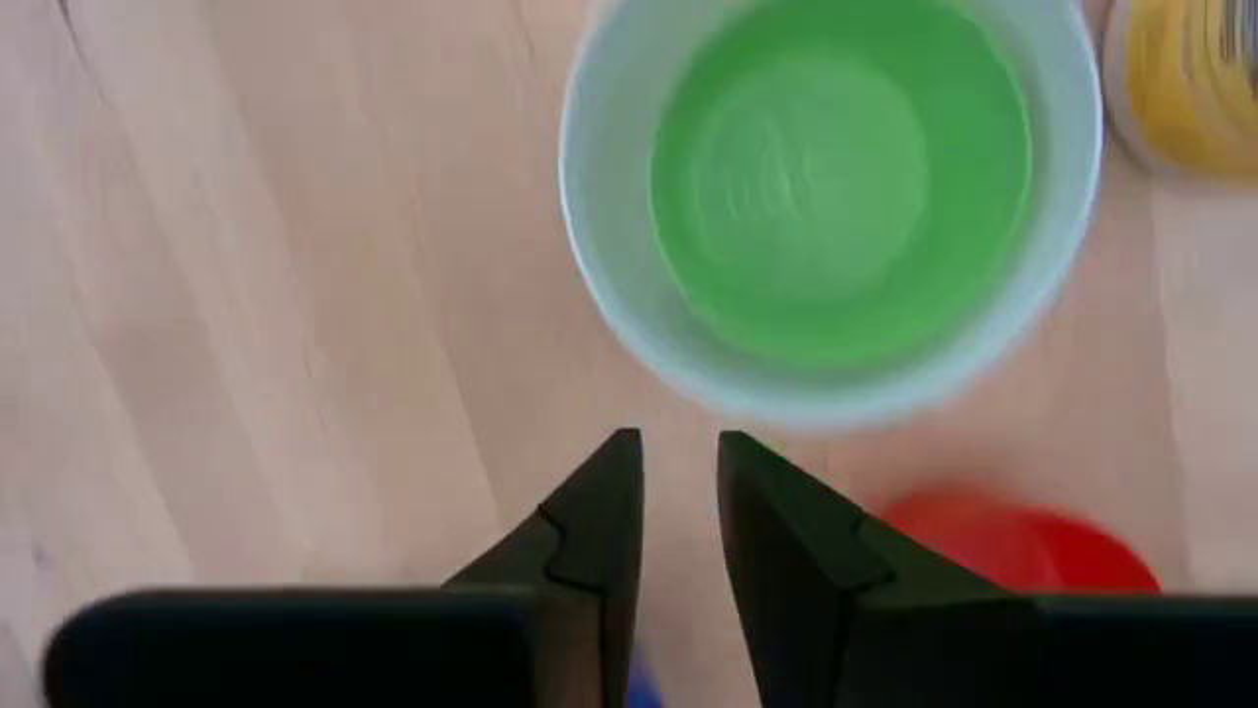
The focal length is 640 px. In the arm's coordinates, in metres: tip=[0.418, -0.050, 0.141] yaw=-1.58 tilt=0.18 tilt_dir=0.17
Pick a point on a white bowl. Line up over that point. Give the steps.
White bowl: pixel (629, 295)
Spot straight below the gripper: (674, 366)
Offset right in the image ≈ -0.014 m
Offset up in the image ≈ 0.022 m
Image right, in the arm's axes = (cos(yaw), sin(yaw)) = (cos(-1.58), sin(-1.58)) = (-0.009, -1.000)
Image up, in the arm's axes = (-sin(yaw), cos(yaw)) = (1.000, -0.009)
Move = offset right × image right + offset up × image up = -0.014 × (-0.009, -1.000) + 0.022 × (1.000, -0.009) = (0.022, 0.014) m
Goal = tip + move = (0.418, -0.050) + (0.022, 0.014) = (0.440, -0.036) m
Length of the move = √(0.022² + 0.014²) = 0.026 m
Lined up to begin with (within 0.02 m)? 0.026 ≥ 0.02, so no
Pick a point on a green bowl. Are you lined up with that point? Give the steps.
Green bowl: pixel (842, 176)
Spot straight below the gripper: (674, 366)
Offset right in the image ≈ 0.062 m
Offset up in the image ≈ 0.062 m
Image right, in the arm's axes = (cos(yaw), sin(yaw)) = (cos(-1.58), sin(-1.58)) = (-0.009, -1.000)
Image up, in the arm's axes = (-sin(yaw), cos(yaw)) = (1.000, -0.009)
Move = offset right × image right + offset up × image up = 0.062 × (-0.009, -1.000) + 0.062 × (1.000, -0.009) = (0.061, -0.063) m
Goal = tip + move = (0.418, -0.050) + (0.061, -0.063) = (0.479, -0.113) m
Length of the move = √(0.061² + (-0.063)²) = 0.088 m
Lined up (within 0.02 m)? 0.088 ≥ 0.02, so no
